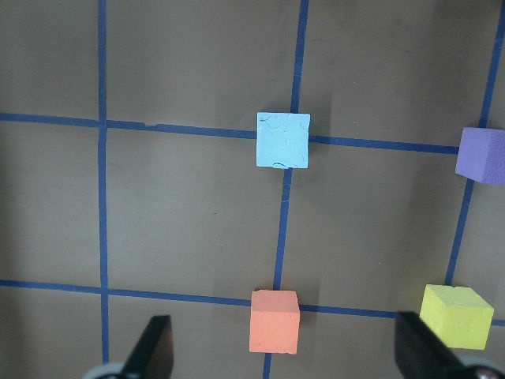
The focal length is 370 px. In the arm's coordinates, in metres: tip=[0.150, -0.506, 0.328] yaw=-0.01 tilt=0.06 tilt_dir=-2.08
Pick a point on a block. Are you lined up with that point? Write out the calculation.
Block: at (274, 308)
Where the gripper would land: (270, 192)
Offset right in the picture ≈ 0.001 m
Offset up in the picture ≈ -0.144 m
Picture right, in the arm's axes = (cos(yaw), sin(yaw)) = (cos(-0.01), sin(-0.01)) = (1.000, -0.010)
Picture up, in the arm's axes = (-sin(yaw), cos(yaw)) = (0.010, 1.000)
Move = offset right × picture right + offset up × picture up = 0.001 × (1.000, -0.010) + (-0.144) × (0.010, 1.000) = (0.000, -0.144) m
New position = tip + move = (0.150, -0.506) + (0.000, -0.144) = (0.150, -0.650) m
Distance to move = √(0.000² + (-0.144)²) = 0.144 m
Lined up (within 0.02 m)? 0.144 ≥ 0.02, so no
